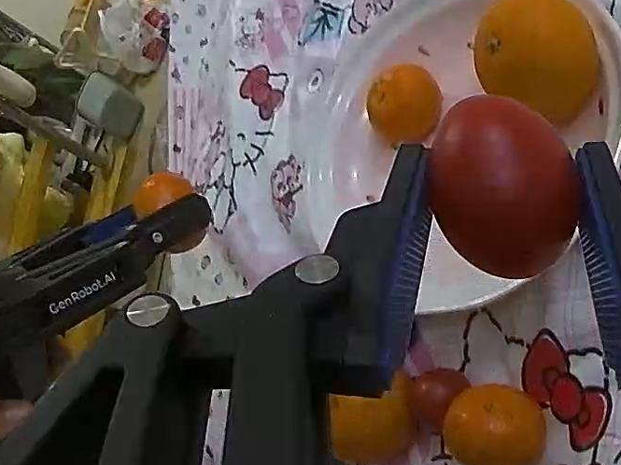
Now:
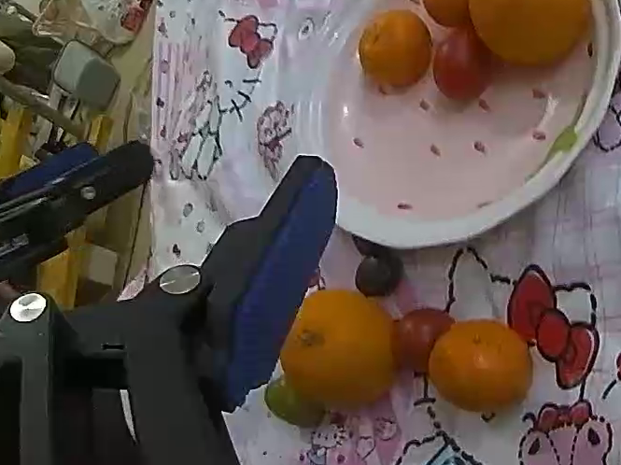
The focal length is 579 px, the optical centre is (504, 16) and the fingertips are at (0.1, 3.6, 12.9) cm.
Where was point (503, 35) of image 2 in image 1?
[510, 93]
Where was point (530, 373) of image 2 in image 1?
[544, 436]
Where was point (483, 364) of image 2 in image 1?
[496, 429]
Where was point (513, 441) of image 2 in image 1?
out of view
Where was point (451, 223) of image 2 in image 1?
[465, 286]
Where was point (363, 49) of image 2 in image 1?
[371, 106]
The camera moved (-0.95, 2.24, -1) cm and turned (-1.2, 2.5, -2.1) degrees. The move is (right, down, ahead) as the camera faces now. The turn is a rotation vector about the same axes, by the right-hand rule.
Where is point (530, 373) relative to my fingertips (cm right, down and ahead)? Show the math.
Same point in image 1: (544, 436)
Lens distortion: too large to triangulate
Estimated depth ~ 20.7 cm
Right of the camera ~ 1.1 cm
Down from the camera ~ 14.9 cm
Offset = (right, down, depth) - fingertips = (1.1, 14.9, 20.7) - (0.1, 3.6, 12.9) = (1.0, 11.3, 7.8) cm
Between the fingers? no
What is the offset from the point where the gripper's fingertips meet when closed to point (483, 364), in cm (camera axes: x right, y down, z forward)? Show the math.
Same point in image 1: (496, 429)
Lens distortion: too large to triangulate
Estimated depth ~ 20.1 cm
Right of the camera ~ -0.8 cm
Down from the camera ~ 13.9 cm
Offset = (right, down, depth) - fingertips = (-0.8, 13.9, 20.1) - (0.1, 3.6, 12.9) = (-0.9, 10.3, 7.2) cm
Between the fingers? no
